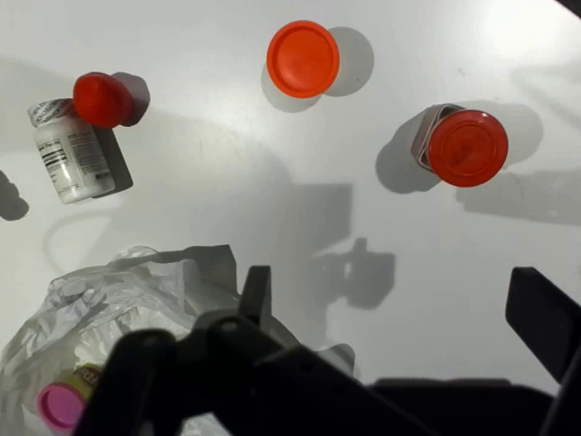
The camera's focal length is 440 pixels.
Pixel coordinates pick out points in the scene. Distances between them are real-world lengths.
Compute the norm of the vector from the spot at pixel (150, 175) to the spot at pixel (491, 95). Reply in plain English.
The distance from the spot at pixel (150, 175) to the spot at pixel (491, 95) is 11.7 inches.
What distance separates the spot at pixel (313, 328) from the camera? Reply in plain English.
The photo places the spot at pixel (313, 328) at a depth of 16.3 inches.
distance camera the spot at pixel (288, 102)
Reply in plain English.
The spot at pixel (288, 102) appears at a camera distance of 14.5 inches.
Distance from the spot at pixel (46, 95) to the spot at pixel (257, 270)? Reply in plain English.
Measured in 3D, the distance from the spot at pixel (257, 270) to the spot at pixel (46, 95) is 14.2 inches.
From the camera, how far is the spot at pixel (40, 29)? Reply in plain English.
From the viewpoint of this photo, the spot at pixel (40, 29) is 15.7 inches away.
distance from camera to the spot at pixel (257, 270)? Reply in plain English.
As far as I can tell, the spot at pixel (257, 270) is 6.0 inches from the camera.
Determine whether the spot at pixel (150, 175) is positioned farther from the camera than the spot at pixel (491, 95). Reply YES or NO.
YES
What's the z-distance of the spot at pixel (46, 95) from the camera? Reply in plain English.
The distance from the camera to the spot at pixel (46, 95) comes out to 16.3 inches.
